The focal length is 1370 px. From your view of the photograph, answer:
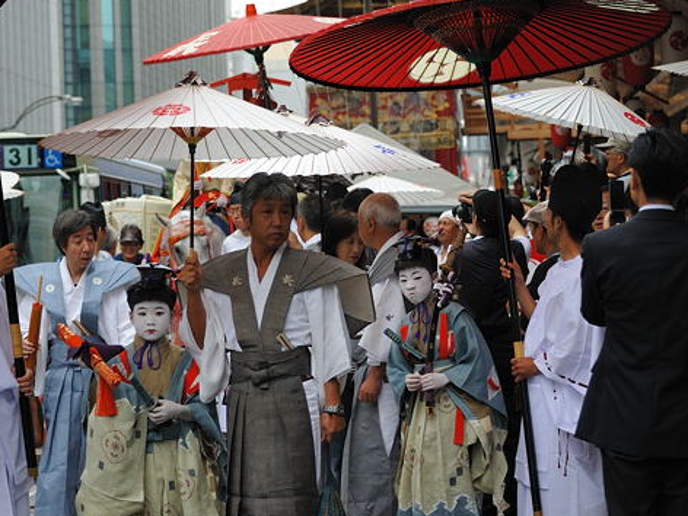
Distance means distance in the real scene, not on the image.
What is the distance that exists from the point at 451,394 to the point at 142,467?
1626 mm

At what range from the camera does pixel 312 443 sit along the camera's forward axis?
5.98 meters

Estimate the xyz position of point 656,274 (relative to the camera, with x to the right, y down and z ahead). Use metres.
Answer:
(1.08, 0.06, 4.82)

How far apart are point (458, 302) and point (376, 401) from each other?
0.67 metres

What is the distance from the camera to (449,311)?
6873 mm

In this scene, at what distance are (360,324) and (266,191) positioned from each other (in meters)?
0.79

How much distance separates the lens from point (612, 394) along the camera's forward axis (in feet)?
16.2

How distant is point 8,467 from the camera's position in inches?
244

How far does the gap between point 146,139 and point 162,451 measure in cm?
168

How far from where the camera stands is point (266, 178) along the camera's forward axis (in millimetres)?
6037

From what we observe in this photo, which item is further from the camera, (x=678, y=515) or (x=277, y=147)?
(x=277, y=147)

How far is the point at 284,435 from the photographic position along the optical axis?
590 centimetres

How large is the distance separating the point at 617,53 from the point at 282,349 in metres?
2.27

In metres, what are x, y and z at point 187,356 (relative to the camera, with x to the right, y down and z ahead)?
(-0.72, 0.45, 6.22)

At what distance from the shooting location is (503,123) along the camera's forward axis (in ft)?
83.1

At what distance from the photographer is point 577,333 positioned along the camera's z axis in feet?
20.3

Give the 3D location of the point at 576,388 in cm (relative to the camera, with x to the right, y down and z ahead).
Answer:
(104, 59, 623)

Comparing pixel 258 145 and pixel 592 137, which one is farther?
pixel 592 137

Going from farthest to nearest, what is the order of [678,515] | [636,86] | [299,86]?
[299,86], [636,86], [678,515]

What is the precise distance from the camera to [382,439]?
712 centimetres

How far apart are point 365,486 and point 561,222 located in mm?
1852

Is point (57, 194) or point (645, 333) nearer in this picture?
point (645, 333)

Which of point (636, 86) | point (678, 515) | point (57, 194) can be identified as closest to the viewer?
point (678, 515)
